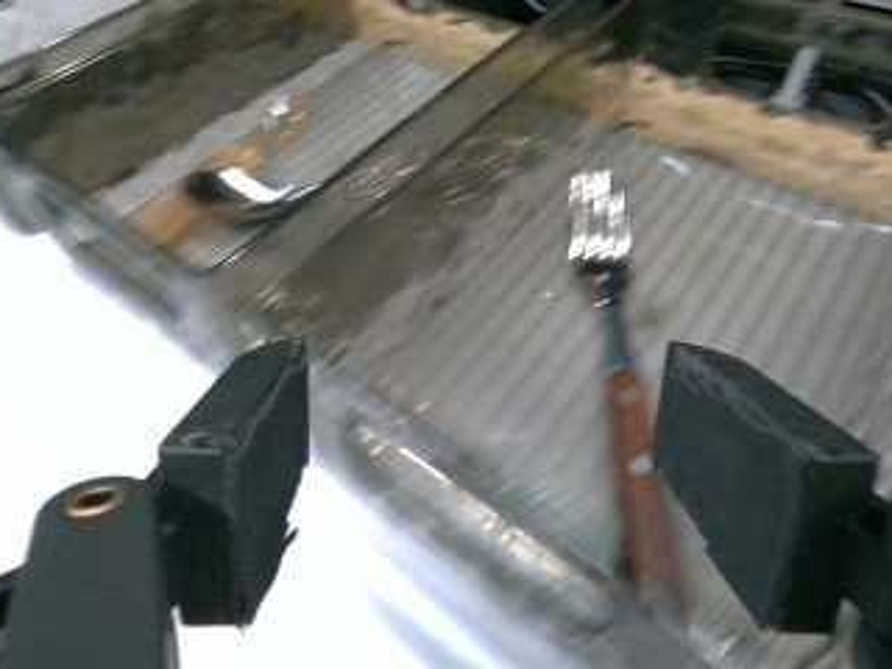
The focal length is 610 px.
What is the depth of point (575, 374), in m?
0.238
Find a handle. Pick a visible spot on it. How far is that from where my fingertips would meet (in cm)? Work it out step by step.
Where the fingertips would meet: pixel (470, 380), depth ≈ 11.2 cm
Handle: pixel (650, 567), depth ≈ 18.5 cm
Forward = object depth − fingertip depth = 18.5 − 11.2 = 7.3 cm
Right of the fingertips ≈ 6.1 cm
Down from the fingertips ≈ 6.3 cm
Total distance = √(forward² + right² + down²) = √(7.3² + 6.1² + 6.3²) = 11.4 cm
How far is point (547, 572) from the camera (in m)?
0.139
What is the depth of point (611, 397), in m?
0.227
